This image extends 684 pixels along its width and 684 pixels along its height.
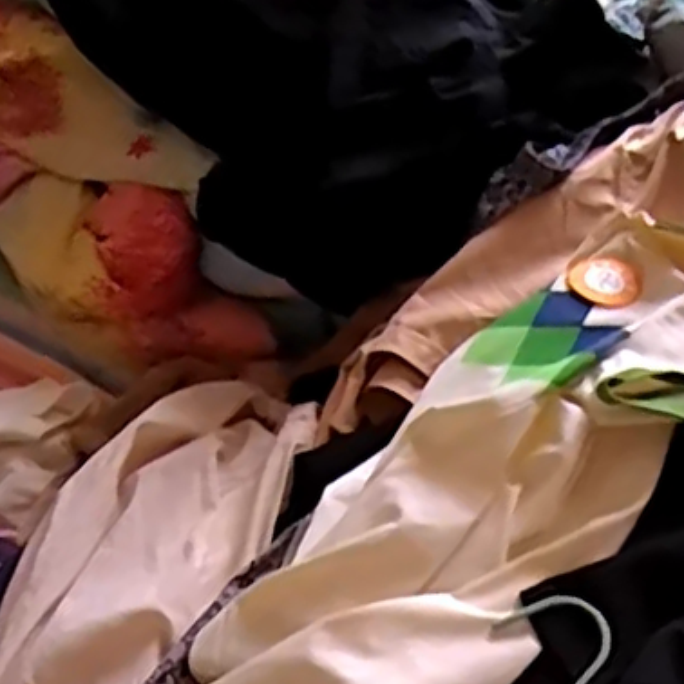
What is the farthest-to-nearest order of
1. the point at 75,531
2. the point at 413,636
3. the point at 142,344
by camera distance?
the point at 142,344 → the point at 75,531 → the point at 413,636

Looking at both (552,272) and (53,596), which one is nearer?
(53,596)

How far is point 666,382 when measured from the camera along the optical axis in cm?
64.9

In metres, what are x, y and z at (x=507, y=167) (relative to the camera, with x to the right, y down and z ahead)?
(0.130, -0.137, 0.811)

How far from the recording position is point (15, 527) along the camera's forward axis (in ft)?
2.761

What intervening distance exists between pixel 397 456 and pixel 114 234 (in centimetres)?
40.0

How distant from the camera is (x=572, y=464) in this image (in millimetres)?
645

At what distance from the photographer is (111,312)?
0.916 m

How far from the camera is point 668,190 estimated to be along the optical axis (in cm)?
80.9

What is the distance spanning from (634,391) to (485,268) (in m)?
0.188

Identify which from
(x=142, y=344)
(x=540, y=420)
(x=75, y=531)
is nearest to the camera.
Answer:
(x=540, y=420)

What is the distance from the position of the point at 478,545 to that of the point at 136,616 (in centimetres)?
22.3

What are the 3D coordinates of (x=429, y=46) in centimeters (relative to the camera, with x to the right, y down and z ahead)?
(7.6, -25.4, 88.8)

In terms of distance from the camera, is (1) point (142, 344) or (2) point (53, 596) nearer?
(2) point (53, 596)

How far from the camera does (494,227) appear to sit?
2.647ft

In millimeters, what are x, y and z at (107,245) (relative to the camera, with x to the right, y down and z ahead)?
(-211, -87, 938)

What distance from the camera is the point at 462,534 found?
628 millimetres

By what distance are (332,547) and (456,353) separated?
18.0 cm

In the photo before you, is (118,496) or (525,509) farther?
(118,496)

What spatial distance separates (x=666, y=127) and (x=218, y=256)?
15.45 inches

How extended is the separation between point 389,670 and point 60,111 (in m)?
0.610

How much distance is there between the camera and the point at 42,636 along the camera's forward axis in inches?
26.40

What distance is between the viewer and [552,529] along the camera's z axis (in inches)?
25.12
